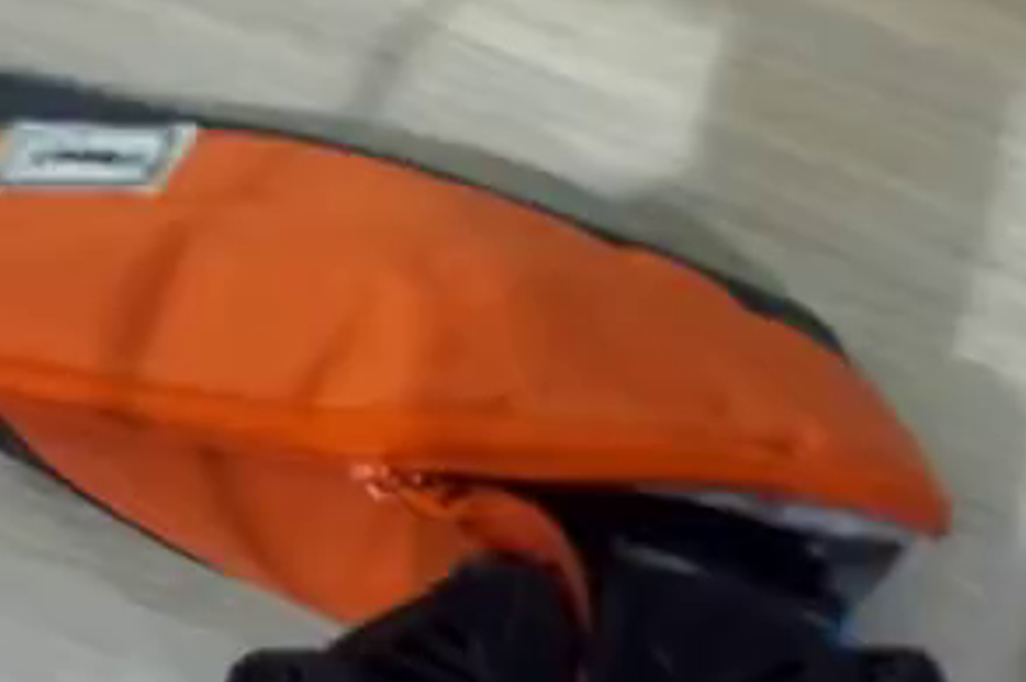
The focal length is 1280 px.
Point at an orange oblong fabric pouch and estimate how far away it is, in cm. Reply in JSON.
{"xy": [299, 344], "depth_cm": 20.7}
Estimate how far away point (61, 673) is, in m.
0.321
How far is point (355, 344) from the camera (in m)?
0.204
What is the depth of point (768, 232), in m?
0.270
